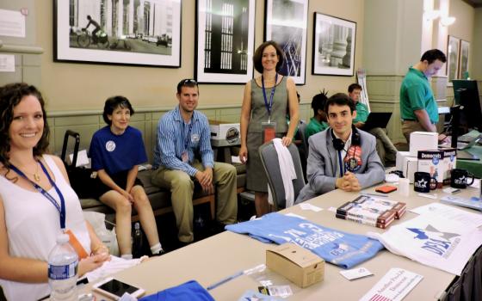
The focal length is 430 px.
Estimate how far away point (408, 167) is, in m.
2.688
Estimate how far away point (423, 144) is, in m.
2.781
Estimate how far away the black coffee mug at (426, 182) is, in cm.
248.8
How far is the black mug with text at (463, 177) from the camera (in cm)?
259.8
